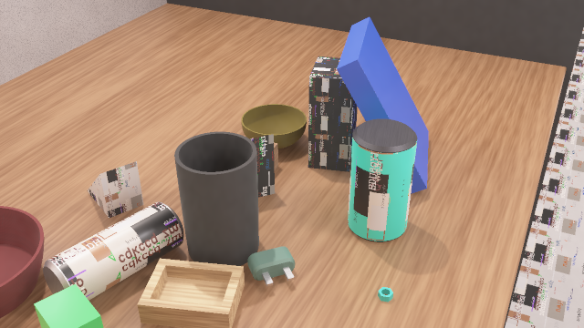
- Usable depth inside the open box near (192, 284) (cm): 1.5
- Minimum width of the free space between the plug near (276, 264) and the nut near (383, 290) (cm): 8.3
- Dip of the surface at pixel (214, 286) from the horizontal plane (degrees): 1
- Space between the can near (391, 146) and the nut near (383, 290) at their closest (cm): 7.2
